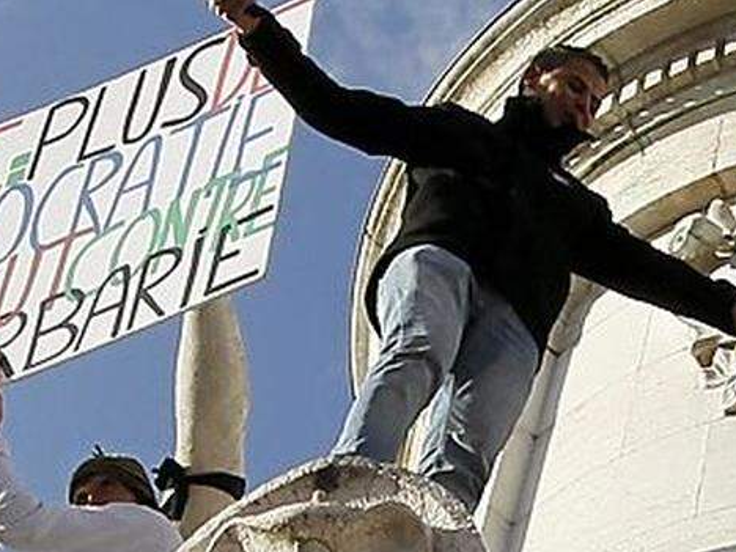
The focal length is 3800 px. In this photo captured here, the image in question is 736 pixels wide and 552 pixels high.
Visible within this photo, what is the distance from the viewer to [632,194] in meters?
15.3

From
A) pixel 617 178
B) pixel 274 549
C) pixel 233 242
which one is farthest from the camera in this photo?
pixel 617 178

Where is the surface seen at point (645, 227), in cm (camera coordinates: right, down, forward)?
(110, -19, 1510)

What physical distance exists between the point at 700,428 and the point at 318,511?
4663mm

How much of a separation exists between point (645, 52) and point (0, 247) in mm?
3270

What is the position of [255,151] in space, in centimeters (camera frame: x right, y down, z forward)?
(-40, -44, 1339)

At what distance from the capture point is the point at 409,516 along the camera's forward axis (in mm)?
9138

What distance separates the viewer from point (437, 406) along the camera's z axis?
10.6 m

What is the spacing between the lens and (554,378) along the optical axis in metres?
14.8

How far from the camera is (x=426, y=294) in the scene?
10462mm

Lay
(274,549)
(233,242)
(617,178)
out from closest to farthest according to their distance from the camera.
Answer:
(274,549)
(233,242)
(617,178)

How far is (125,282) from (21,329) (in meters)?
0.52

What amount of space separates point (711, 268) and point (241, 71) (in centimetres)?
199

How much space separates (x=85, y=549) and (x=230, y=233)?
279 centimetres

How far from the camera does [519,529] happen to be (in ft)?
46.3

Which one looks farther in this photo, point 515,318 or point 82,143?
point 82,143

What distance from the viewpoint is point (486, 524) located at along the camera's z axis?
14.1 metres

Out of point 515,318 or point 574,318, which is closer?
point 515,318

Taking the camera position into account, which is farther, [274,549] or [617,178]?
[617,178]

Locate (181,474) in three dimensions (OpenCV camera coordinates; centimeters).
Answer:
(-59, 63, 1205)

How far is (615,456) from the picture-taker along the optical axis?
13846 mm

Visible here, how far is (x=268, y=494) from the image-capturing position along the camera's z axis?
30.6 ft

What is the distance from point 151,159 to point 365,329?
3070 millimetres
